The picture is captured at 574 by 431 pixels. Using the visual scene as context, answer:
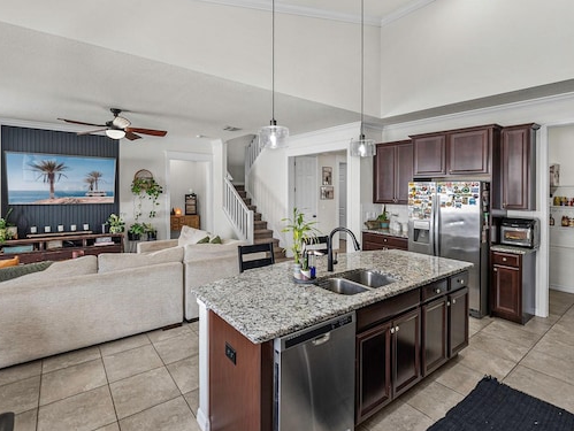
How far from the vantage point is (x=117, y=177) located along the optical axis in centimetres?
649

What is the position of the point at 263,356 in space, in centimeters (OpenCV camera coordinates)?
(-13, 72, 159)

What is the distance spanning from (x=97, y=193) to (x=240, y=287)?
5622 mm

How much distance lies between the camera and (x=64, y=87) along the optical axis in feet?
11.6

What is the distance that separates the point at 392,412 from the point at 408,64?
460cm

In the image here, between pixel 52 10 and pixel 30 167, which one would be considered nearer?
pixel 52 10

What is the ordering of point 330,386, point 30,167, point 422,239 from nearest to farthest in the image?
point 330,386
point 422,239
point 30,167

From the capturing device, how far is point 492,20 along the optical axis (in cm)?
398

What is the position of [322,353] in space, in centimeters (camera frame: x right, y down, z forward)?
(19, 77, 177)

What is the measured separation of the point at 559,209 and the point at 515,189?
170 centimetres

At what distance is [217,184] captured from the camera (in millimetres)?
7601

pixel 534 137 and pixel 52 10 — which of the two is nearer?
pixel 52 10

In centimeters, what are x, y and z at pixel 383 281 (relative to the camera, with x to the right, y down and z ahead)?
(78, 53, 264)

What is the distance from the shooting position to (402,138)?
18.8 feet

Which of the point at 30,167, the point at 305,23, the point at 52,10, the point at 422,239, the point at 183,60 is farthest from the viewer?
the point at 30,167

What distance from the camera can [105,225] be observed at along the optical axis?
248 inches

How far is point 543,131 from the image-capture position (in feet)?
13.9

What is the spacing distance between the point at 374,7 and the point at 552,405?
16.0 ft

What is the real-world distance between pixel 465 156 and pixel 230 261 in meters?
3.50

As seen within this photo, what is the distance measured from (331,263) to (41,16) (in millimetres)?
3176

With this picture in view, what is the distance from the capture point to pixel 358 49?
15.5ft

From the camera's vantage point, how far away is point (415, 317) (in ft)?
8.09
